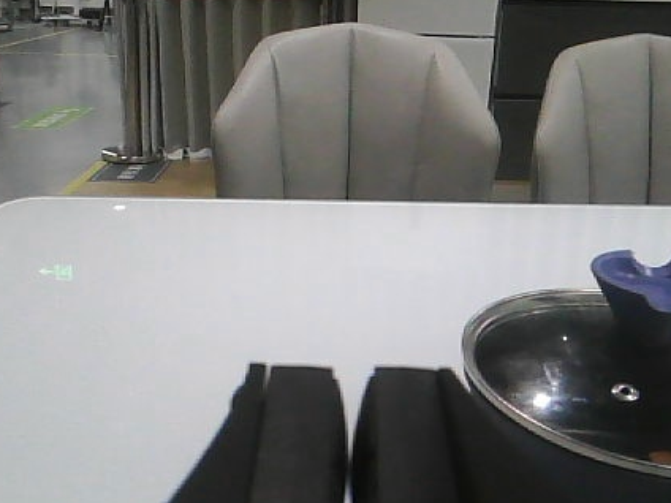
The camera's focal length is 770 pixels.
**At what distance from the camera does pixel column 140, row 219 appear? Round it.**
Close to 82 cm.

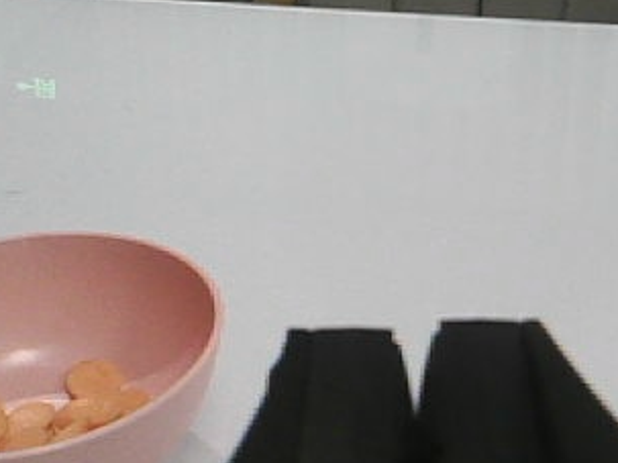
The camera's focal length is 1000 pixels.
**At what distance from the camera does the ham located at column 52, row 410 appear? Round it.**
Close to 40 cm.

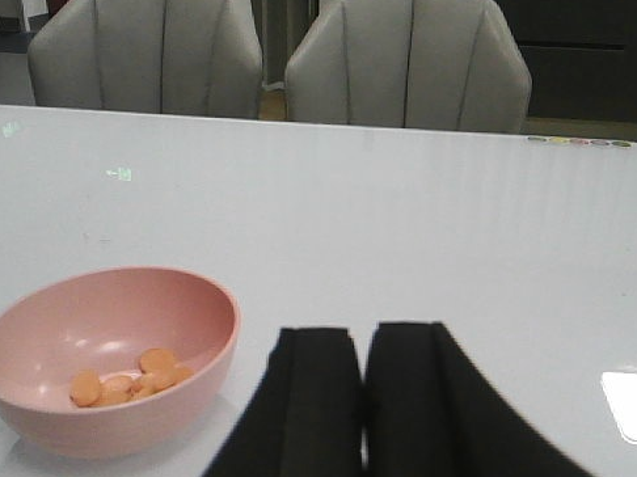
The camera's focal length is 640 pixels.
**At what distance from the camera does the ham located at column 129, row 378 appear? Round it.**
Close to 40 cm.

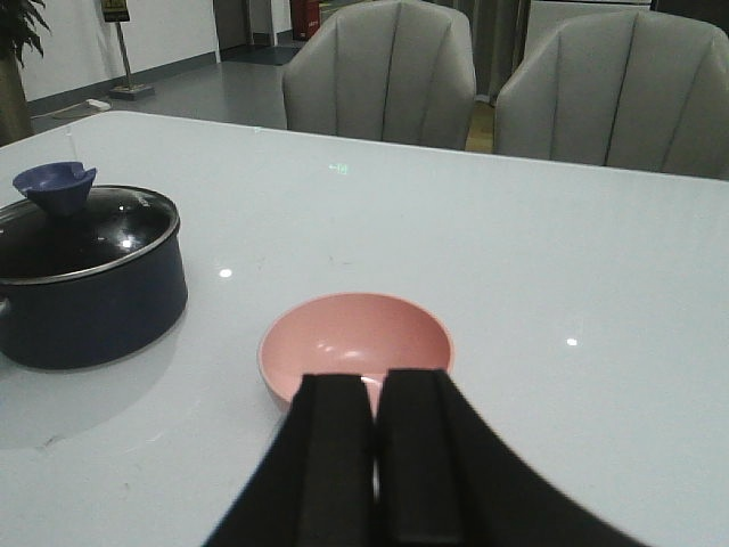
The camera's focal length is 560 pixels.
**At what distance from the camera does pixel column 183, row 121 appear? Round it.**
Close to 105 cm.

